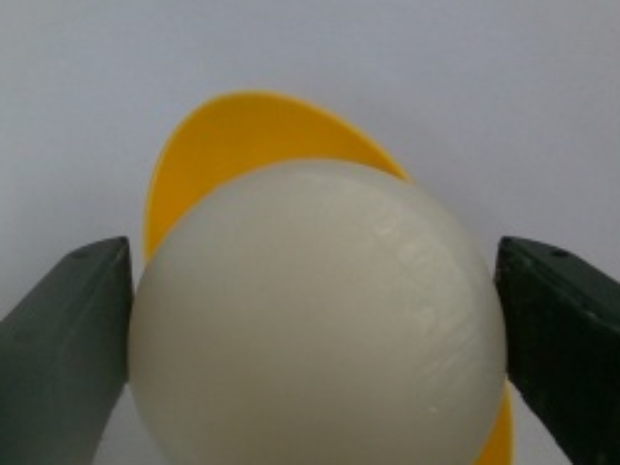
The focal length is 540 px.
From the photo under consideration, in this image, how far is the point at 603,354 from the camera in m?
0.073

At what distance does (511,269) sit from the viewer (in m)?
0.094

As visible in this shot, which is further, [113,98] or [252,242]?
[113,98]

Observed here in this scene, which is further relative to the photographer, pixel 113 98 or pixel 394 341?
pixel 113 98

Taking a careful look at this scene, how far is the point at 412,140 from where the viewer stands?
202 mm

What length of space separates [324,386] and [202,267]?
0.086 ft

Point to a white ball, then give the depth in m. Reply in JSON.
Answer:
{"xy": [317, 344], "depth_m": 0.080}

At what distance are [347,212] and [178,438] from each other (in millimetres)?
45

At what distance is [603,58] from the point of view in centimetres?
20.8

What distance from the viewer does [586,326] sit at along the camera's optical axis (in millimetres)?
76

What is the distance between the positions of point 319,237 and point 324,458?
33 mm

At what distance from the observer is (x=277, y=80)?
0.689ft

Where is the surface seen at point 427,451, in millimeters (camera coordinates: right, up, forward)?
(17, -33, 82)

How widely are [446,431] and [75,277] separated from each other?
6.1 cm

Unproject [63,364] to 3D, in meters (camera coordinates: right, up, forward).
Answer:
(-0.031, -0.017, 0.066)

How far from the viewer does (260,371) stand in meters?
0.080

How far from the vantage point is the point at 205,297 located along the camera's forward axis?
83 millimetres

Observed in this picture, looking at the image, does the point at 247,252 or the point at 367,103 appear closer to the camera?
the point at 247,252
